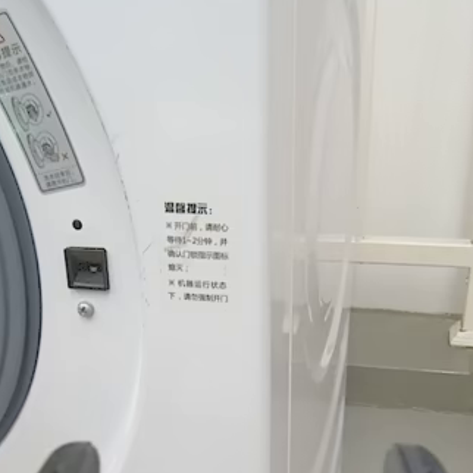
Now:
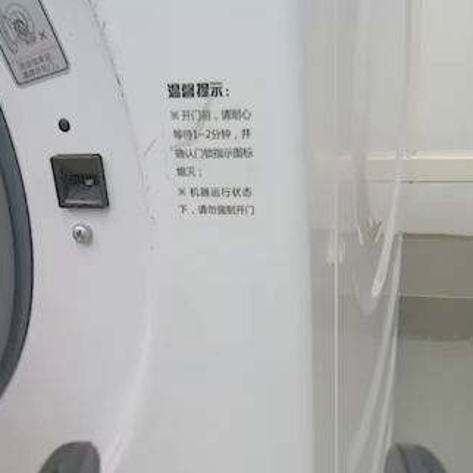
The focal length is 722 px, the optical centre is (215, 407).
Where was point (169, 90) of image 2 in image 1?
[166, 206]
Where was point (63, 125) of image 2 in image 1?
[76, 224]
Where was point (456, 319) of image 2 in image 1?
[400, 389]
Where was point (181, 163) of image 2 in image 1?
[172, 261]
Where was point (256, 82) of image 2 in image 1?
[233, 205]
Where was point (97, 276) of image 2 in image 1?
[95, 345]
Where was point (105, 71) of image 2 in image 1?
[115, 188]
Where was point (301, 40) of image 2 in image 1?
[268, 177]
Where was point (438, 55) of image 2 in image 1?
[387, 151]
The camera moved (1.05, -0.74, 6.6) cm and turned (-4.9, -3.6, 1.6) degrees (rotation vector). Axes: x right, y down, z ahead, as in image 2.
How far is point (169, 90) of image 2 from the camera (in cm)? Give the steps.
Same point in image 1: (166, 206)
Lens distortion: small
With the camera's turn undone = (166, 206) rotated by (4.9, 3.6, -1.6) degrees = (204, 139)
Shift in y = 139 - 90 = 49 px
Pixels from centre = 139 - 407 = -268 px
Depth = (focal length × move down - pixels from centre × move ahead) / shift = (722 × (-0.74) - (-268) × 6.6) / 49 = (-534.28 - (-1768.8)) / 49 = 1234.52 / 49 = 25.2 cm
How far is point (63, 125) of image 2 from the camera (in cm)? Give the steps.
Same point in image 1: (76, 224)
Lens distortion: small
With the camera's turn undone = (76, 224) rotated by (4.9, 3.6, -1.6) degrees = (114, 162)
Shift in x = 114 - 63 = 51 px
Pixels from centre = 114 - 215 = -101 px
Depth = (focal length × move right - pixels from centre × move ahead) / shift = (722 × 1.05 - (-101) × 6.6) / 51 = (758.1 - (-666.6)) / 51 = 1424.7 / 51 = 27.9 cm
